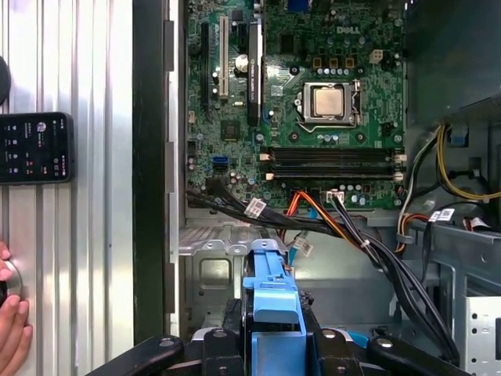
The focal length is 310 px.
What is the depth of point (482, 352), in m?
0.21
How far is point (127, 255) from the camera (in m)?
0.36
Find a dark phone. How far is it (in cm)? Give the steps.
Position in the image: (35, 140)
Edges: (37, 113), (37, 183)
Span in pixels = 183 - 113 = 70 px
Physical span: about 7.9 cm
Distance = focal length * physical span / span in pixels = 310 * 7.9 / 70 = 35.0 cm
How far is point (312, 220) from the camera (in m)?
0.30
